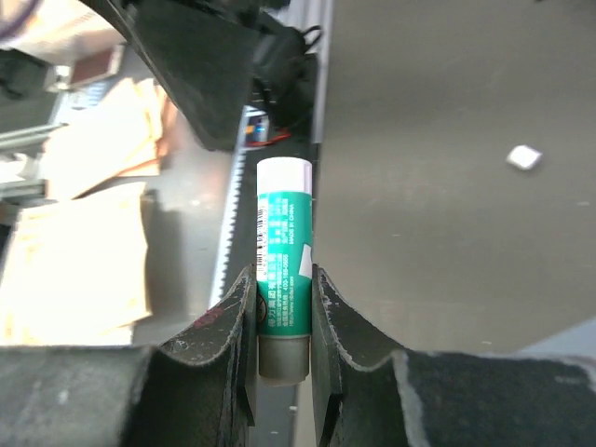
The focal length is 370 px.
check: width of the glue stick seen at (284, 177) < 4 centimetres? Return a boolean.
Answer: True
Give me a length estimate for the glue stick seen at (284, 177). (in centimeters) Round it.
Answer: 7
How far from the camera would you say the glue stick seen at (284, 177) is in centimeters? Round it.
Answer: 12
